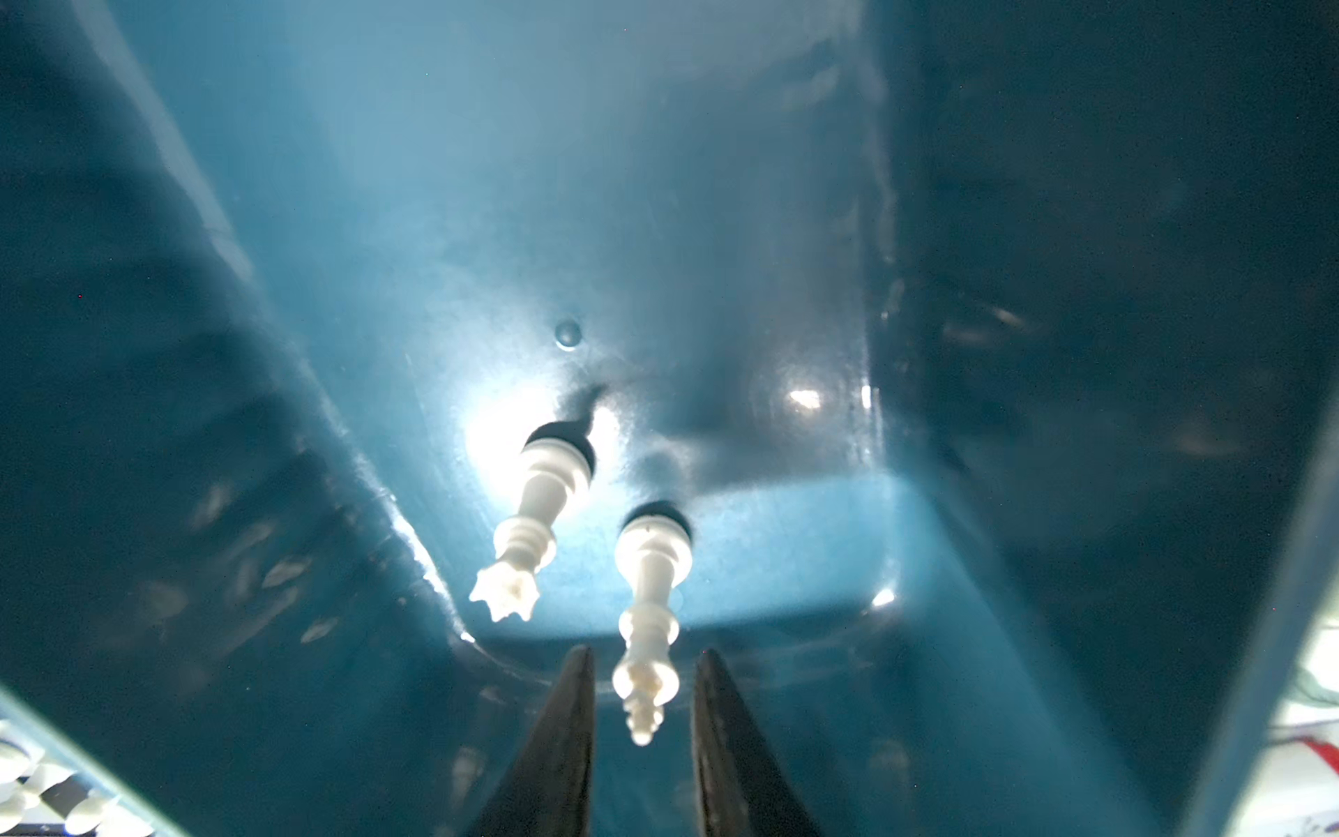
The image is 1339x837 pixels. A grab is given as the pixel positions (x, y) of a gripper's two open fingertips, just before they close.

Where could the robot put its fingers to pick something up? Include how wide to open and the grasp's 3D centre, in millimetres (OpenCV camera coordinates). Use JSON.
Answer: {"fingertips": [[471, 491], [616, 492]], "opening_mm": 35, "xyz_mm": [-24, 18, 110]}

